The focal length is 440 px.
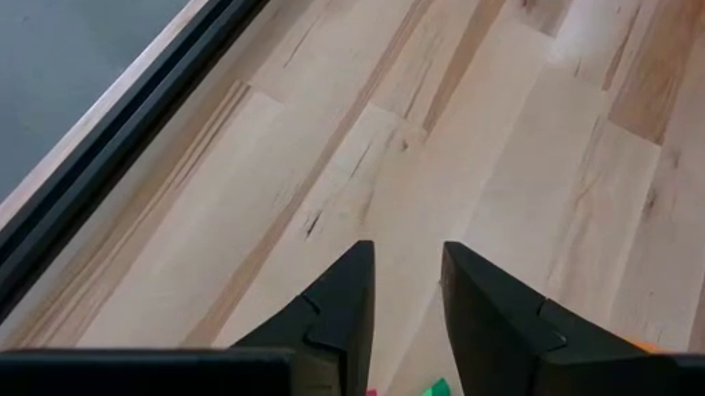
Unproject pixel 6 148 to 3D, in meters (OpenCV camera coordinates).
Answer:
(-0.907, -0.131, 1.194)

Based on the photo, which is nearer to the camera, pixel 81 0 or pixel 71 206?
pixel 71 206

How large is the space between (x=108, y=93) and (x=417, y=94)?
0.186 m

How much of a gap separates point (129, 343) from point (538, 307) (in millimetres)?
215

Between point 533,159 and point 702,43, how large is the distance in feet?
0.560

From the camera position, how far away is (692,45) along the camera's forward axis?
300mm

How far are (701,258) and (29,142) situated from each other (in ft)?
4.711

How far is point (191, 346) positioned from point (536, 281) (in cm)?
18.4

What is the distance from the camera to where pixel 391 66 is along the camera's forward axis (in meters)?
0.285

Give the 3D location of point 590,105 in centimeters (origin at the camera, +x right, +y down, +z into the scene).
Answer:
(15.7, -6.1, 28.1)

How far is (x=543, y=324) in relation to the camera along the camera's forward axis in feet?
0.216

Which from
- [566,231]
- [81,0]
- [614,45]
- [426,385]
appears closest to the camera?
[426,385]

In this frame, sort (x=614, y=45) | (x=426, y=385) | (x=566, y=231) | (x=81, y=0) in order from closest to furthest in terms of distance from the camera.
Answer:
(x=426, y=385) → (x=566, y=231) → (x=614, y=45) → (x=81, y=0)

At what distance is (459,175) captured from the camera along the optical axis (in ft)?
0.857

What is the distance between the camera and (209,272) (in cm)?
23.7

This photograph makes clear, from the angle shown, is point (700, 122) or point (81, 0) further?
point (81, 0)

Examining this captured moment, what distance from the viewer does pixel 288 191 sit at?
0.833ft

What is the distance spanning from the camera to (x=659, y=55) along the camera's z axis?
297 mm

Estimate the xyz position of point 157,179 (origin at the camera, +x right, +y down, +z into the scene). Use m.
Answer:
(-0.109, -0.011, 0.254)

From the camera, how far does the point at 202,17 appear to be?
0.902ft

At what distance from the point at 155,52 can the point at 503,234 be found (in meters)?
0.234

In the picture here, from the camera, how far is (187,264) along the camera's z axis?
239mm

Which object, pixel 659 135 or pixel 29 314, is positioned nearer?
pixel 29 314
